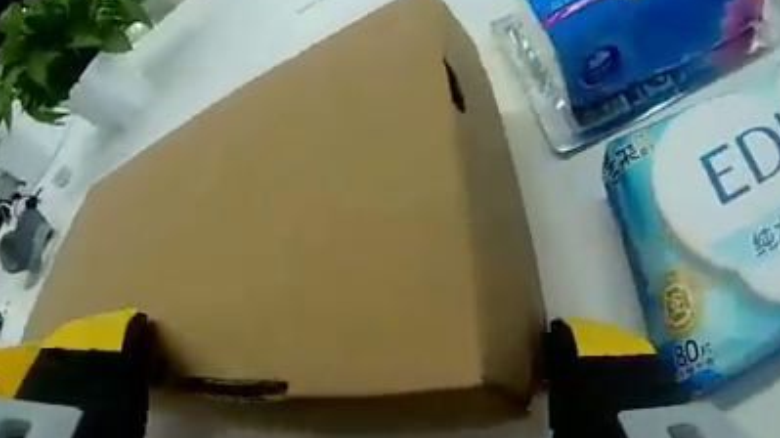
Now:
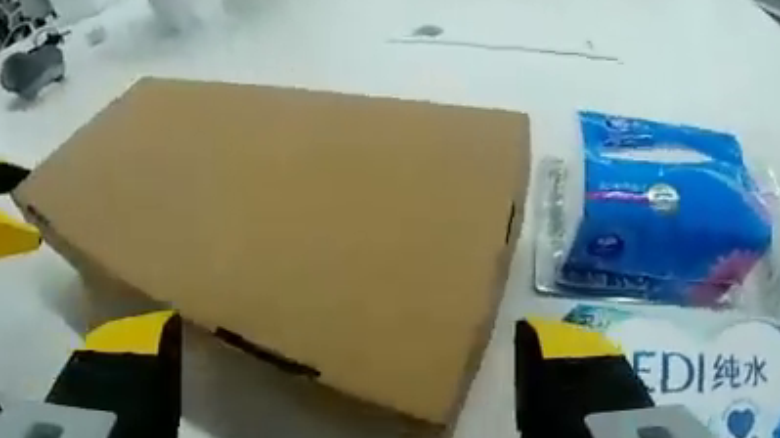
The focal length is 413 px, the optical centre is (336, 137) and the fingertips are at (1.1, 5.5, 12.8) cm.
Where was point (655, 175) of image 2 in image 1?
out of view
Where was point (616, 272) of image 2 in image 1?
[631, 86]
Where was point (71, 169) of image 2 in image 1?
[59, 291]
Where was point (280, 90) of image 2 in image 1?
[205, 113]
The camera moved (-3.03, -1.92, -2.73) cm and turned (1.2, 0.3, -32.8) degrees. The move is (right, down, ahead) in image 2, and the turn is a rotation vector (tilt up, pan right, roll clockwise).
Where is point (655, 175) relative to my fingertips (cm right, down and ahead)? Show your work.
Same point in image 1: out of view, so can't triangulate
Depth ≈ 17.6 cm
Right of the camera ≈ 17.5 cm
Down from the camera ≈ 2.0 cm
Offset = (right, down, depth) - fingertips = (17.5, 2.0, 17.6) - (1.1, 5.5, 12.8) = (16.4, -3.5, 4.8) cm
Would closing now pinch that exact spot? no
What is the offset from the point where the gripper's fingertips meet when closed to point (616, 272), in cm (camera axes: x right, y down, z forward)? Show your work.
Same point in image 1: (631, 86)
Lens distortion: too large to triangulate
Depth ≈ 18.6 cm
Right of the camera ≈ 15.9 cm
Down from the camera ≈ 7.7 cm
Offset = (right, down, depth) - fingertips = (15.9, 7.7, 18.6) - (1.1, 5.5, 12.8) = (14.8, 2.2, 5.8) cm
Would closing now pinch that exact spot? no
